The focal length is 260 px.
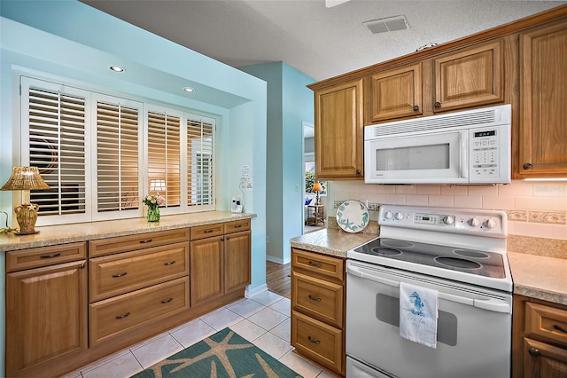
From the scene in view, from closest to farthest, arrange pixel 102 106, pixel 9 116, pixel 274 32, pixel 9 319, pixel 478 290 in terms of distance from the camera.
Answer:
1. pixel 478 290
2. pixel 9 319
3. pixel 9 116
4. pixel 102 106
5. pixel 274 32

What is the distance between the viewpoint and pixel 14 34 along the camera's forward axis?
171 centimetres

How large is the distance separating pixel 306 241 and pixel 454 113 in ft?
4.18

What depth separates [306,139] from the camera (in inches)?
328

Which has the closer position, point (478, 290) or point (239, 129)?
point (478, 290)

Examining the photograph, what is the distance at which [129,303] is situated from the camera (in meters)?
2.07

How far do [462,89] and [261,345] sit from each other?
2369 millimetres

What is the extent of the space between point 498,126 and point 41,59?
3.04 metres

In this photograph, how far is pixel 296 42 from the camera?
341 centimetres

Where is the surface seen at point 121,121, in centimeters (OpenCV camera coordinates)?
(-162, -68, 259)

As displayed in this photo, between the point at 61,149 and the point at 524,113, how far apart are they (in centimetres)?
335

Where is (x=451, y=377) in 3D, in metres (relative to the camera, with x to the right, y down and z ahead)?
(0.87, 0.97, 1.33)

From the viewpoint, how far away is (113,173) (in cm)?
257

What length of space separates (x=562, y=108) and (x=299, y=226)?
367 cm

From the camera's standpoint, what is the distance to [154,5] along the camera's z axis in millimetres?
2660

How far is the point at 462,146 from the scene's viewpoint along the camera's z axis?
59.9 inches

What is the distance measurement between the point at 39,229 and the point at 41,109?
39.1 inches

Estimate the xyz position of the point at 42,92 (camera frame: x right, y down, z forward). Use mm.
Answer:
(-2006, -799, 2143)

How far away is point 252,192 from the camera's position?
3105 millimetres

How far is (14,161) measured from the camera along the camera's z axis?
201 cm

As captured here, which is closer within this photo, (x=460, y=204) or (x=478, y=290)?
(x=478, y=290)

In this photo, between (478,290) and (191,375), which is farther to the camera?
(191,375)

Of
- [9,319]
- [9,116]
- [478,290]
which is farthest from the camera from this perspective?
[9,116]
